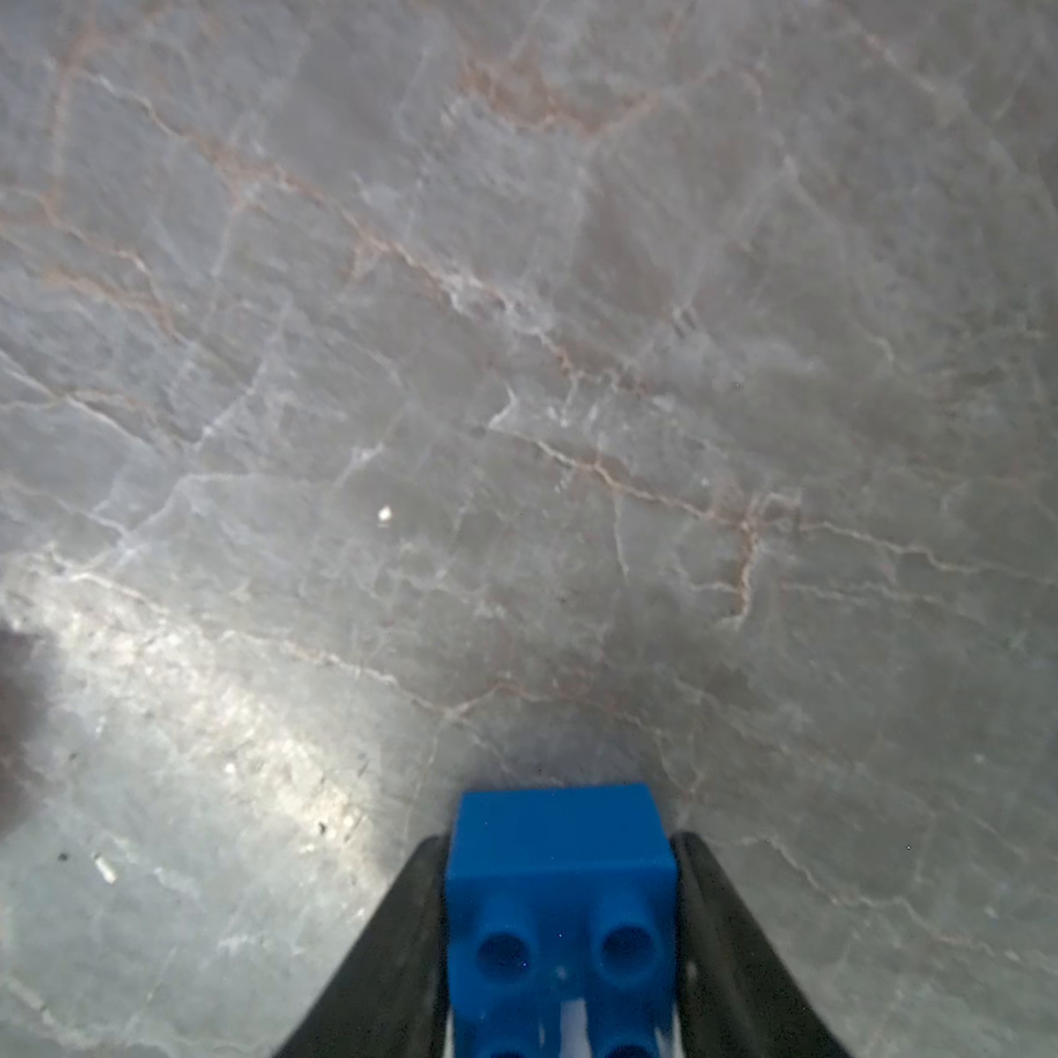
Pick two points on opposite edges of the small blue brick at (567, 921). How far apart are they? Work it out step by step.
Actual size: about 3.0 cm
Edge pixels: (448, 921), (674, 921)
Apparent size = 674 - 448 = 226 px
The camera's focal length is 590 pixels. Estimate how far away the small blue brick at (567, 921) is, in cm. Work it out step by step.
Depth = focal length * actual size / apparent size = 590 * 3.0 / 226 = 7.8 cm
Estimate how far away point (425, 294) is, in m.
0.09
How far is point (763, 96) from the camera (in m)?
0.09
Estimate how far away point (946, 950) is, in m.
0.11
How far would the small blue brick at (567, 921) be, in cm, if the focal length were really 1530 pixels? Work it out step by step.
Depth = focal length * actual size / apparent size = 1530 * 3.0 / 226 = 20.3 cm
